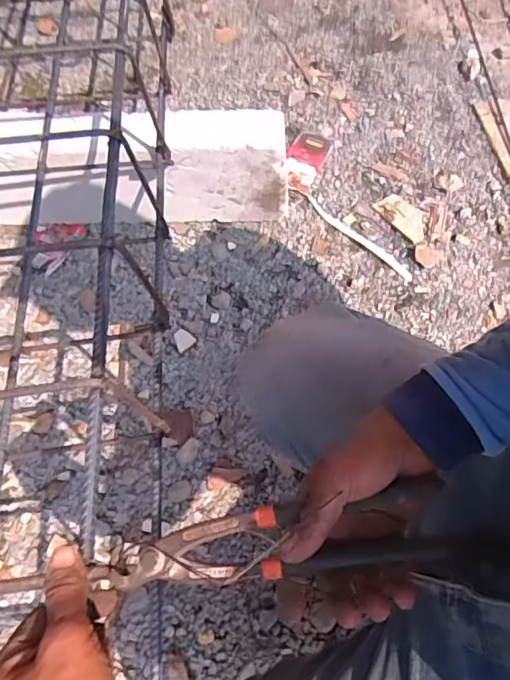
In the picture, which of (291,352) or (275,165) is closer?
(291,352)

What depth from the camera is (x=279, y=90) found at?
1.023m

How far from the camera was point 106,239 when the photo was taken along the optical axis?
472mm

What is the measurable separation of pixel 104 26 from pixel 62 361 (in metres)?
0.773

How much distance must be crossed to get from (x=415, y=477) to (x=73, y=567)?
22.8cm

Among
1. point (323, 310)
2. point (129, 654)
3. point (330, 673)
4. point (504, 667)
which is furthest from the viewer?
point (129, 654)

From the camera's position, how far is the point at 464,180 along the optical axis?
91.3cm

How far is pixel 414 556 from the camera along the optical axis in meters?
0.355

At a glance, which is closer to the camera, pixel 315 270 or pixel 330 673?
pixel 330 673

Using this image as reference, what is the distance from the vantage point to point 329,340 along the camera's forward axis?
539 millimetres

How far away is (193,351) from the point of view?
2.793 feet

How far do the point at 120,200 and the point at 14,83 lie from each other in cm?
45.3

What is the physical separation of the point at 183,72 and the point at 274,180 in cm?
43.5

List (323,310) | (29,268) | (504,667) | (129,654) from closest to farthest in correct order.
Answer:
(504,667) → (323,310) → (129,654) → (29,268)

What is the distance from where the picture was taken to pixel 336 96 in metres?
1.011

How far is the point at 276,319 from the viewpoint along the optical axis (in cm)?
86.0

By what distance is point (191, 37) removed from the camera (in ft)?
3.645

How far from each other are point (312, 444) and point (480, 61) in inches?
36.25

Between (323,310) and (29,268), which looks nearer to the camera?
(323,310)

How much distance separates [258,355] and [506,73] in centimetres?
87.5

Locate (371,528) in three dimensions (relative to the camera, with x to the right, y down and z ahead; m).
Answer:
(0.082, 0.129, 0.378)

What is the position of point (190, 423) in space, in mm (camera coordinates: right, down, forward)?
(-92, 118, 812)

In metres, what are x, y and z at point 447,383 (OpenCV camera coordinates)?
(0.137, 0.030, 0.372)
